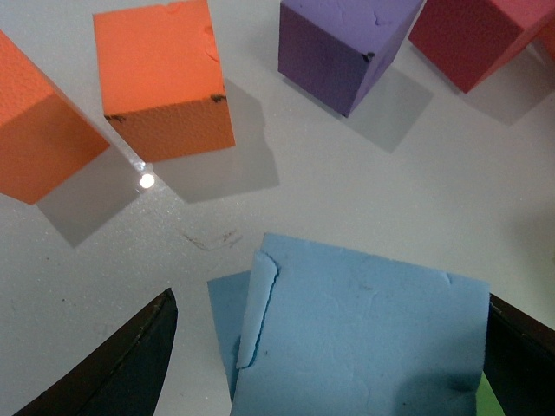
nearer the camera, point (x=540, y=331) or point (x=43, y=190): Point (x=540, y=331).
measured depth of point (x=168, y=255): 0.210 meters.
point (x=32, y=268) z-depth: 0.206 meters.
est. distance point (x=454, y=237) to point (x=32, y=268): 0.261 meters.
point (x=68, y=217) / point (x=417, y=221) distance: 0.219 meters.
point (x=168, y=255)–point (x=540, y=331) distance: 0.183 meters.
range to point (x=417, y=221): 0.220 meters.
